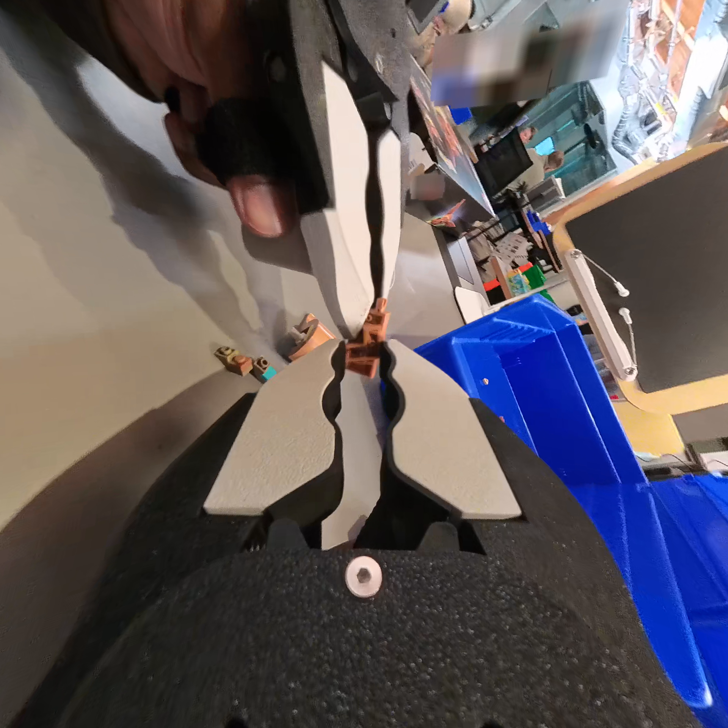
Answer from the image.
camera to the spot at pixel (220,258) distance pls
Tell me briefly.
The range from the camera to the spot at pixel (220,258) is 7.1 inches.
camera to the spot at pixel (433,6) distance pls
Tell me briefly.
The range from the camera to the spot at pixel (433,6) is 54.1 inches.
camera to the spot at pixel (194,647) distance pls
Tell me briefly.
The range from the camera to the spot at pixel (194,647) is 1.7 inches.
camera to the spot at pixel (238,235) distance pls
Tell me briefly.
The range from the camera to the spot at pixel (238,235) is 7.8 inches.
camera to the spot at pixel (291,433) distance pls
Tell me briefly.
The range from the camera to the spot at pixel (291,433) is 3.2 inches.
